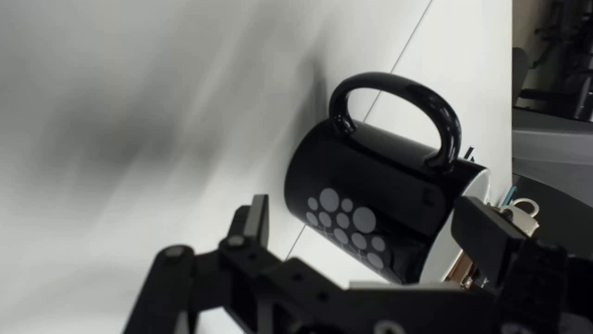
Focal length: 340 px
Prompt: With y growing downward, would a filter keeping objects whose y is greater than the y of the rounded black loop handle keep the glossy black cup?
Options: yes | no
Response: yes

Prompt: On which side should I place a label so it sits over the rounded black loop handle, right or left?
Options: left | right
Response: right

